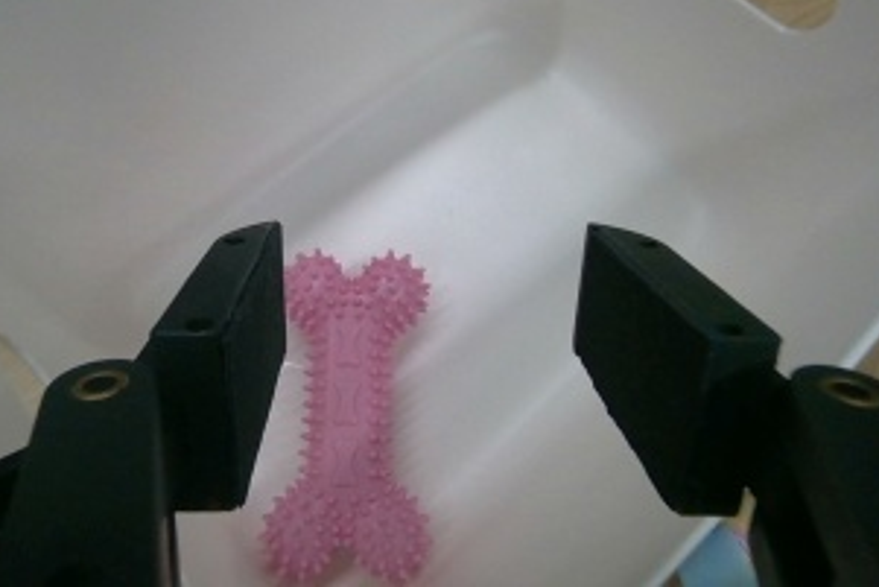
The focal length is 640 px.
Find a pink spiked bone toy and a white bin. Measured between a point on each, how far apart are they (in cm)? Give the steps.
Pink spiked bone toy: pixel (346, 506), depth: about 21.4 cm
White bin: pixel (419, 68), depth: about 29.6 cm
Gap across the image: about 17.3 cm
Depth gap = 29.6 - 21.4 = 8.2 cm
Distance = sqrt(gap across the image^2 + depth gap^2) = sqrt(17.3^2 + 8.2^2) = 19.1 cm
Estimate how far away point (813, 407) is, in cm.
6.4
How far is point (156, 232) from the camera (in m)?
0.256
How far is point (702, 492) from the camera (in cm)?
7.5
